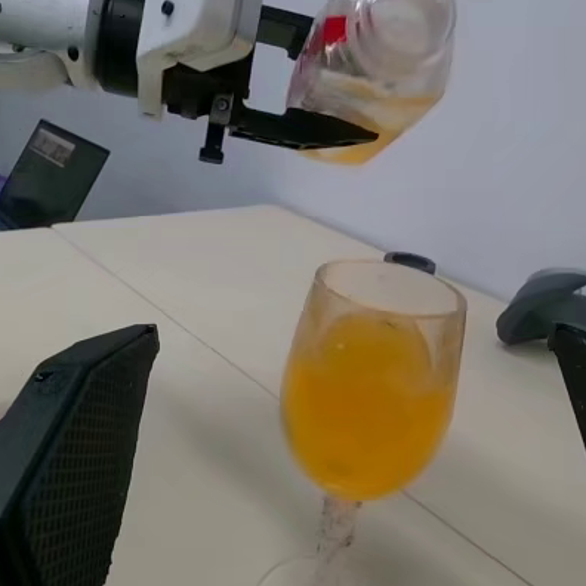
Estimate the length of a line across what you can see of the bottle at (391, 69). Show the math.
Actual span ≈ 6.2 cm
Edge pixels: (306, 41), (445, 88)
Apparent span = √((445 − 306)² + (88 − 41)²) = 147 px
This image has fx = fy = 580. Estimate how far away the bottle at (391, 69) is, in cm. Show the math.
Depth = focal length × actual span / apparent span = 580 × 6.2 / 147 = 24.5 cm
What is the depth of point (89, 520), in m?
0.072
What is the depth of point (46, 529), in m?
0.063
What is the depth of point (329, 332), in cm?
19.6
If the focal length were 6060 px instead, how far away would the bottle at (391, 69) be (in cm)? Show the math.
Depth = focal length × actual span / apparent span = 6060 × 6.2 / 147 = 255.6 cm
